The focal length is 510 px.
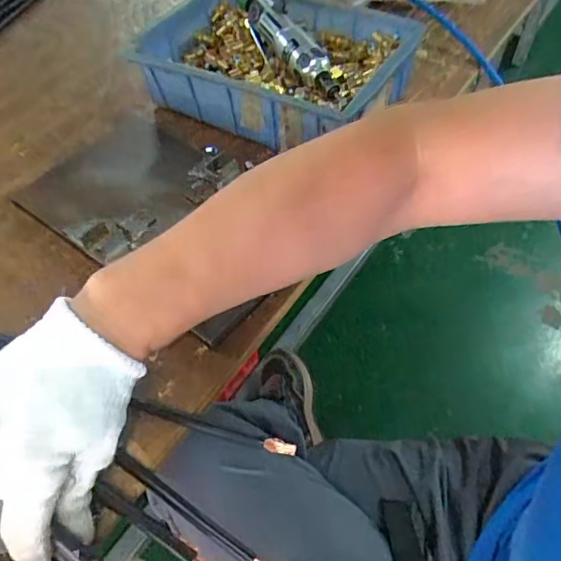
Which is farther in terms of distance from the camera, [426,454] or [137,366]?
[426,454]

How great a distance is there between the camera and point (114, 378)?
0.307 metres

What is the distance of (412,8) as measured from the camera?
2.518 feet

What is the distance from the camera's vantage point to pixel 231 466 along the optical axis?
1.527 ft

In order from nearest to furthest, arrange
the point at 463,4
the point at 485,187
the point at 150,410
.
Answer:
1. the point at 485,187
2. the point at 150,410
3. the point at 463,4

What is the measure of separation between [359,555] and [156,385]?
9.06 inches

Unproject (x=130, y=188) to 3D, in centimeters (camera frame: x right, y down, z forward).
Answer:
(-16.0, -9.8, 54.1)

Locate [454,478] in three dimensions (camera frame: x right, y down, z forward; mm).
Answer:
(171, 195, 510)

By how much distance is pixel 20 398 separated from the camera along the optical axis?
10.99 inches

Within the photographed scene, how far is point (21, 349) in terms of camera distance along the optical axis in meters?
0.310

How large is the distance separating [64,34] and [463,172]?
0.744 metres

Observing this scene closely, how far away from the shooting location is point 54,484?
285mm

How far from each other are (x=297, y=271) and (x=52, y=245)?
0.938 ft

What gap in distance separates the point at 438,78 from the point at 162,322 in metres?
0.551

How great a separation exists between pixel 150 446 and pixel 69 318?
0.137m

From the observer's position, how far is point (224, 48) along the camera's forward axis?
25.98 inches

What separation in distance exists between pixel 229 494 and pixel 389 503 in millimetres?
159

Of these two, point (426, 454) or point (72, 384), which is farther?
point (426, 454)

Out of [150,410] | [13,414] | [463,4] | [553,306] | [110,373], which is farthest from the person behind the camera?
[553,306]

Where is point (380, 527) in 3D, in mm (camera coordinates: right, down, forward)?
(93, 229, 481)

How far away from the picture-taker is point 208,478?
45.2cm

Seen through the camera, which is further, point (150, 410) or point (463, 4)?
point (463, 4)

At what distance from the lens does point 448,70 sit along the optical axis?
69.2 centimetres
